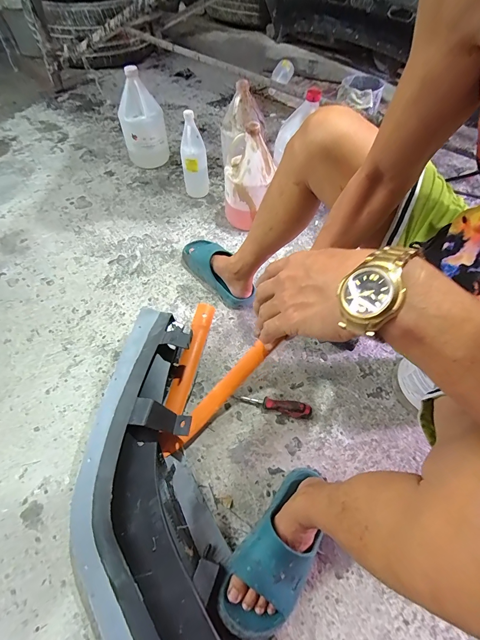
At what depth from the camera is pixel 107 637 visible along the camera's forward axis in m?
0.431

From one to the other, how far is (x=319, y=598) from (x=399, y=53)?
2.171m

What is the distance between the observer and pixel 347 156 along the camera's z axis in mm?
444

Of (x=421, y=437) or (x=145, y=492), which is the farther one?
(x=421, y=437)

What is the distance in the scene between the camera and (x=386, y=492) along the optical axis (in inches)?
10.92

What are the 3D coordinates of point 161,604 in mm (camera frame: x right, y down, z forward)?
(-115, 416, 440)

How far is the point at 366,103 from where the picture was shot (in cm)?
108.4

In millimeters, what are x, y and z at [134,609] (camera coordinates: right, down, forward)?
(-152, 415, 432)

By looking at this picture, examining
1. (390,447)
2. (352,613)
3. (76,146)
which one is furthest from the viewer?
(76,146)

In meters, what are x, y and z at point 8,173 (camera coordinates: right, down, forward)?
(-0.873, -0.553, 1.133)

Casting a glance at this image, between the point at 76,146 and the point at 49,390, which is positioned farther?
the point at 76,146

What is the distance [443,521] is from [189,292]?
0.741 meters

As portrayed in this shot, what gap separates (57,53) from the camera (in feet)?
4.473

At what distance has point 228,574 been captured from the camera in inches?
19.08

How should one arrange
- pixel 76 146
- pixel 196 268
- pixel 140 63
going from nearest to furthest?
pixel 196 268, pixel 76 146, pixel 140 63

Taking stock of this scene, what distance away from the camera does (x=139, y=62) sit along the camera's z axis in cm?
168.8

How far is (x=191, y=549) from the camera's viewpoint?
517mm

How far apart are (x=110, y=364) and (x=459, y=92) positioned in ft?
2.474

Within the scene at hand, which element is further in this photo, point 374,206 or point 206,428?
point 206,428

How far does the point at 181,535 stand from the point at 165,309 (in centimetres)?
50.9

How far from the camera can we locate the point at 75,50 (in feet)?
4.089

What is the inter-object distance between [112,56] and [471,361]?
7.174 ft

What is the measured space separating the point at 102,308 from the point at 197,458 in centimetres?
46.5
